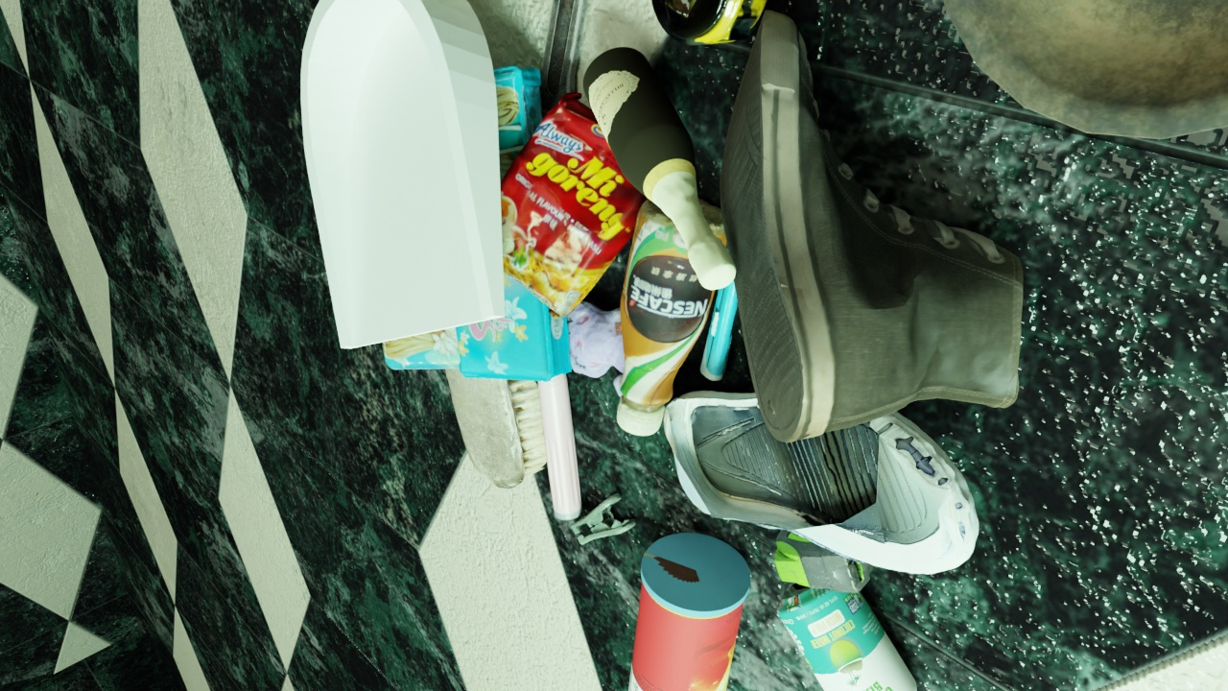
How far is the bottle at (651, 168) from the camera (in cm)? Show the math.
Edges: (603, 51), (721, 287)
Physical size across the line of sight ≈ 15.4 cm
Size in the image = sqrt((721 - 603)^2 + (287 - 51)^2) = 264 px
Focal length ≈ 880 px
Distance = focal length * physical size / size in the image = 880 * 15.4 / 264 = 51.3 cm
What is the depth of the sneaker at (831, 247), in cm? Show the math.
Edges: (779, 13), (779, 440)
Physical size across the line of sight ≈ 22.1 cm
Size in the image = 440 - 13 = 427 px
Distance = focal length * physical size / size in the image = 880 * 22.1 / 427 = 45.5 cm
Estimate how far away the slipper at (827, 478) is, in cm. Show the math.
Edges: (670, 444), (976, 509)
Physical size across the line of sight ≈ 19.5 cm
Size in the image = sqrt((976 - 670)^2 + (509 - 444)^2) = 313 px
Distance = focal length * physical size / size in the image = 880 * 19.5 / 313 = 54.8 cm
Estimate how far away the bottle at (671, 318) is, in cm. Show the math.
Edges: (671, 221), (628, 433)
Physical size across the line of sight ≈ 14.5 cm
Size in the image = sqrt((671 - 628)^2 + (433 - 221)^2) = 216 px
Distance = focal length * physical size / size in the image = 880 * 14.5 / 216 = 59.1 cm
